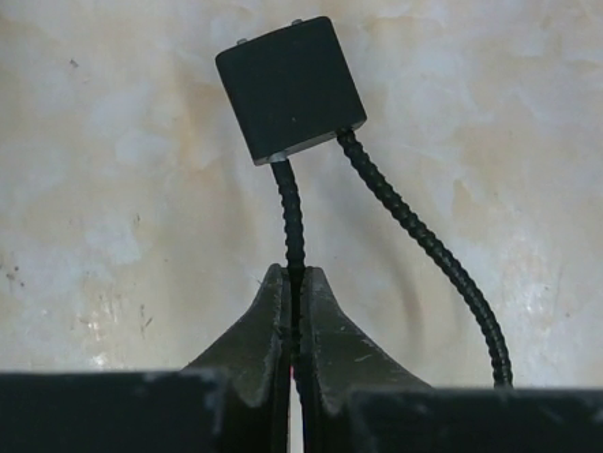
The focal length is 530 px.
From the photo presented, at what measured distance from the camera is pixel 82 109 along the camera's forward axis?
18.9 cm

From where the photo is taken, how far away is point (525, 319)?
19.5cm

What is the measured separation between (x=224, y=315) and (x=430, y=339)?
0.247 ft

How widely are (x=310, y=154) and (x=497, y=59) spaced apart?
0.075 metres

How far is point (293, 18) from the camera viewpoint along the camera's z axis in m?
0.188

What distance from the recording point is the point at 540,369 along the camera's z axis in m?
0.196

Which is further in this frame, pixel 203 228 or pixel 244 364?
pixel 203 228

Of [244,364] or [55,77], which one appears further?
[55,77]

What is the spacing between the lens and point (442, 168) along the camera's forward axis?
0.628 feet

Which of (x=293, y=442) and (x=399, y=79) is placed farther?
(x=399, y=79)

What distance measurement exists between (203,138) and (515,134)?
4.40 inches

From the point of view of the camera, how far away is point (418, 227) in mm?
152

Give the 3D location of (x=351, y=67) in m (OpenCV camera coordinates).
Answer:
(0.018, -0.057, 0.189)

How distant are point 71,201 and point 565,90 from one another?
18.2 centimetres

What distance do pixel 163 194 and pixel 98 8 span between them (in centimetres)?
7.0

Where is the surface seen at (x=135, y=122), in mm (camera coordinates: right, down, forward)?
(-60, -37, 189)

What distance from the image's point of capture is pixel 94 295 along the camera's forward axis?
193 millimetres

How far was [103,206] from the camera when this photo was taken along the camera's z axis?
7.52 inches

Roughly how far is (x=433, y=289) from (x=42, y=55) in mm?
164

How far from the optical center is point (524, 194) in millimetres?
192

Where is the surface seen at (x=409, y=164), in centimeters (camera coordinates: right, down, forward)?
(3.9, -2.2, 19.1)
